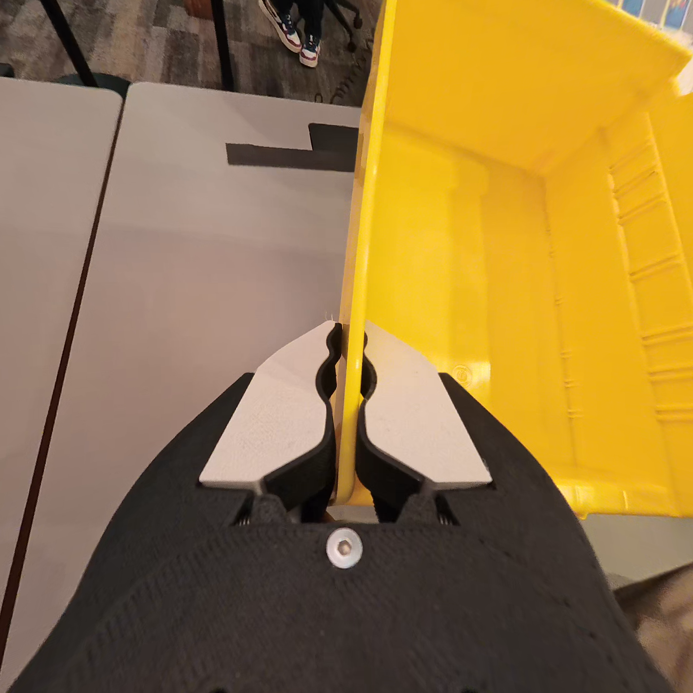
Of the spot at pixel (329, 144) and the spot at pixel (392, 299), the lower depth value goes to the spot at pixel (392, 299).
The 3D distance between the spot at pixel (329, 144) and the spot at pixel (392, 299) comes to 41.2 centimeters.
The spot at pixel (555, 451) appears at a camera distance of 21.0 centimeters.
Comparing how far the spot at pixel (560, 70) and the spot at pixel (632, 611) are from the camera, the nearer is the spot at pixel (560, 70).
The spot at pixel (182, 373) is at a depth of 29.0 centimeters.
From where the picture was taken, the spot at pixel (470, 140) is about 24.8 centimeters away.
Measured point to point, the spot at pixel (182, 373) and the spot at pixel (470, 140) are 33.9 centimeters apart.
